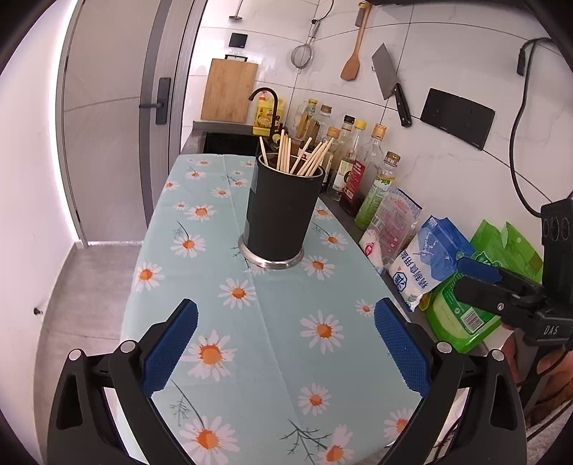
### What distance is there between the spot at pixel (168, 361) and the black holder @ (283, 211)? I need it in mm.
258 mm

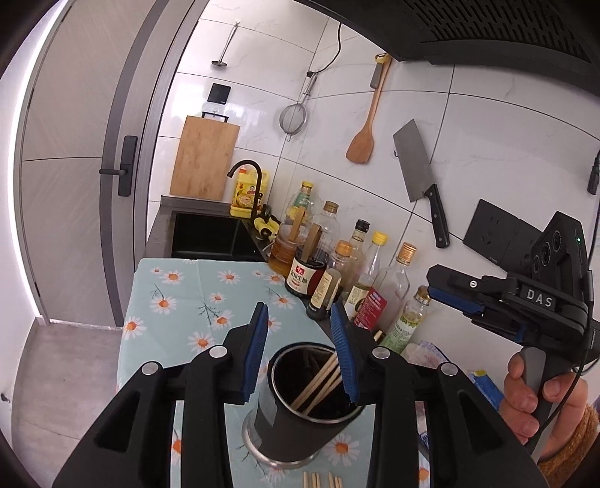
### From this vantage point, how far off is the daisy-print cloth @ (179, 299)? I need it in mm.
457 mm

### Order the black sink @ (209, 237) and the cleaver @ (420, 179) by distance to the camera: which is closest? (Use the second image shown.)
the cleaver

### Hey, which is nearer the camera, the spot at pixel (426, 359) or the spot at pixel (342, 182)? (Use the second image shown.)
the spot at pixel (426, 359)

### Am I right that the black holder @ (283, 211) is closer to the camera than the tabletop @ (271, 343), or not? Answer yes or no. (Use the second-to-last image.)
no

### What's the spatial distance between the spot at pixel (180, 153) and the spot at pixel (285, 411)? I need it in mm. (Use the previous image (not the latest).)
823 mm

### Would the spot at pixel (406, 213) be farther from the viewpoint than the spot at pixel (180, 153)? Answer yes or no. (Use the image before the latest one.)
no

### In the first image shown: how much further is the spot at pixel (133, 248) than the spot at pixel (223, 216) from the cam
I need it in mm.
938 mm

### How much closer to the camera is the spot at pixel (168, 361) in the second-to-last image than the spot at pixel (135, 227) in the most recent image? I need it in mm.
845 mm

